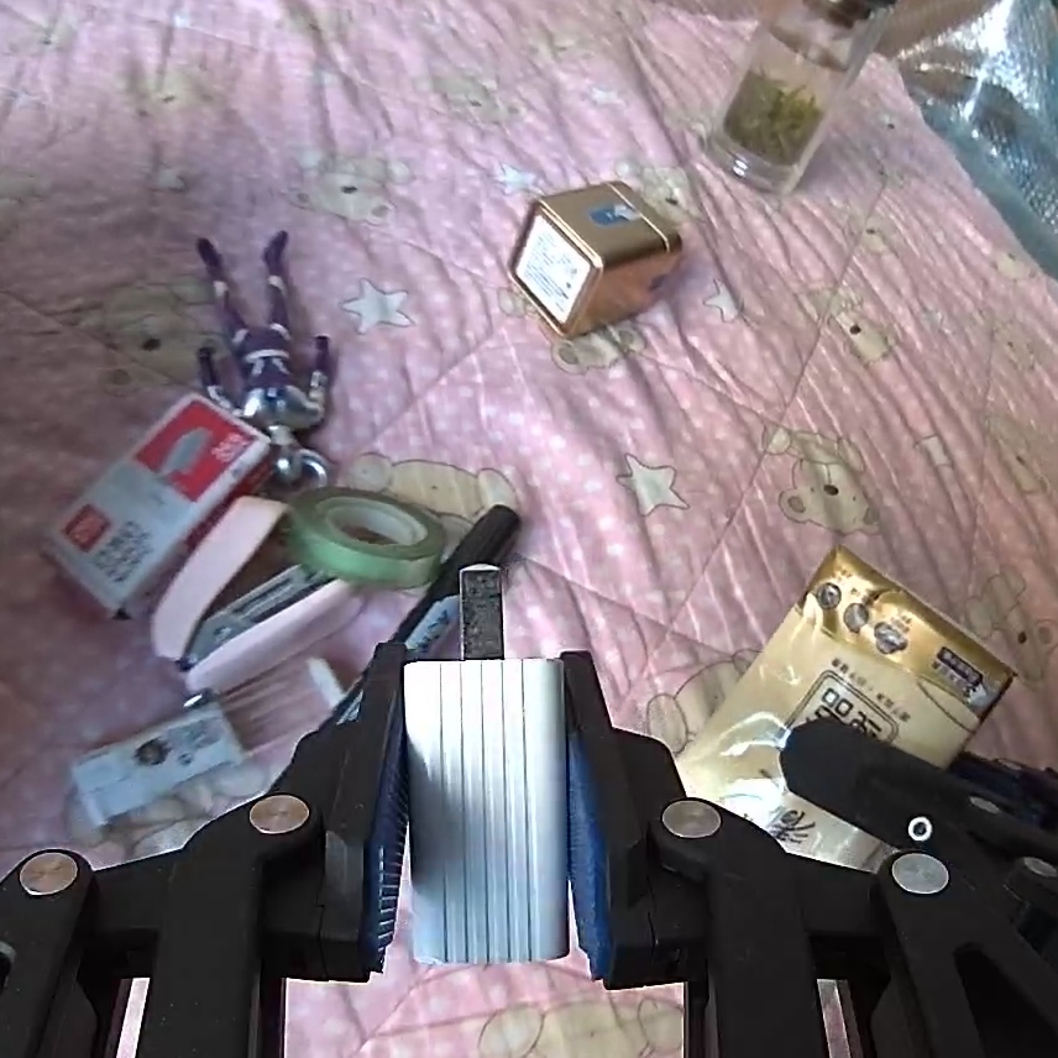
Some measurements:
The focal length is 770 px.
What gripper opening do I need for the white charger seen at x=483, y=716? Round it.
Answer: Looks like 2 cm.
Figure out whether the pink blanket seen at x=854, y=365 or the small red-and-white packet seen at x=194, y=460 is nearer the camera.
Answer: The closer one is the small red-and-white packet.
